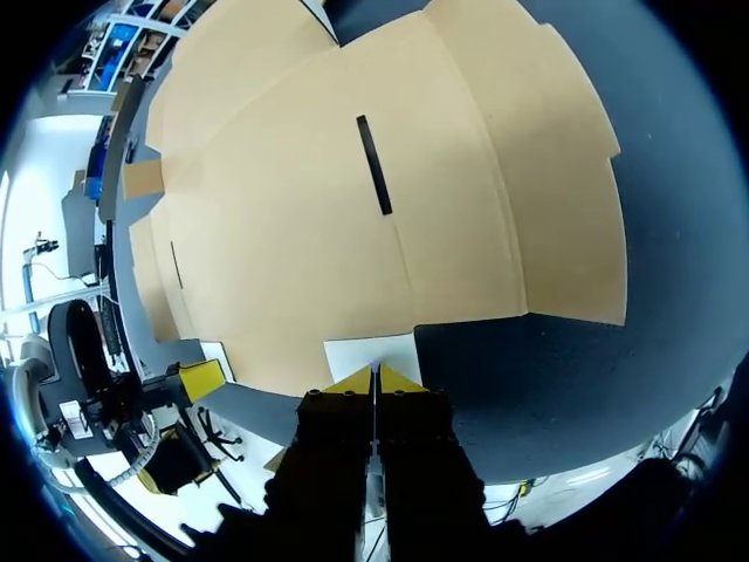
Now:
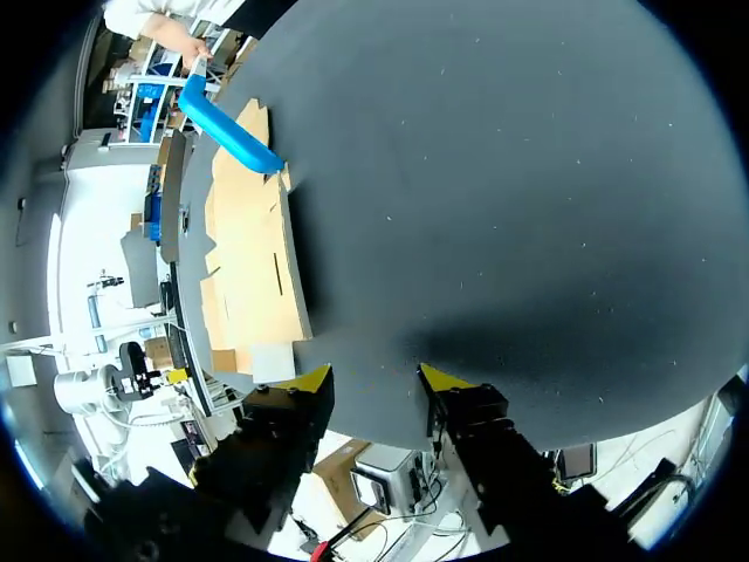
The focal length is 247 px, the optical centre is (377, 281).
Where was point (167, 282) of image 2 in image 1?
[102, 245]
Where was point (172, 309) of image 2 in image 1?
[105, 278]
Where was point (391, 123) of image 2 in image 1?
out of view
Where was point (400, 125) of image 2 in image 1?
out of view
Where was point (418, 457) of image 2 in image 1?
hidden
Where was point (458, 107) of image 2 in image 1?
out of view
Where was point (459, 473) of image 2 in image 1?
on the gripper
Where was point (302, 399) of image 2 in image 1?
on the gripper
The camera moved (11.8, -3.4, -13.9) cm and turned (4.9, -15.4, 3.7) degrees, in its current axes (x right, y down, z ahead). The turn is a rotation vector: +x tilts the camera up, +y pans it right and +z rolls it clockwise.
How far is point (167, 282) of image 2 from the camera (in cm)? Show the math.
In image 1: (102, 245)
Lens distortion: too large to triangulate
Depth ≈ 110.5 cm
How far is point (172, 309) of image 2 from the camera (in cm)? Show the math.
In image 1: (105, 278)
Lens distortion: too large to triangulate
Depth ≈ 108.6 cm
